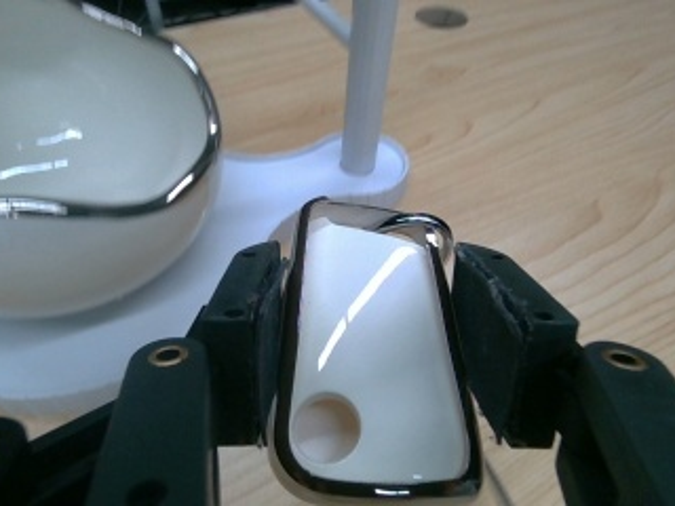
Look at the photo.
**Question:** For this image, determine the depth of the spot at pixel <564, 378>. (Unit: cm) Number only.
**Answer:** 7.1

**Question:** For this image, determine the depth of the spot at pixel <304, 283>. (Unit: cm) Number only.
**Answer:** 8.8

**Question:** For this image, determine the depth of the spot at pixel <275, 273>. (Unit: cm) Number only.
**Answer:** 9.0

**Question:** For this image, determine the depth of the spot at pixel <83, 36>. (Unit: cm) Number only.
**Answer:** 19.7

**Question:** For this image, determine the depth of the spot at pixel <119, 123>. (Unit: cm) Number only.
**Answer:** 21.2

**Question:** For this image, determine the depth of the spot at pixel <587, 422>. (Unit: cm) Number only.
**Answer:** 6.7

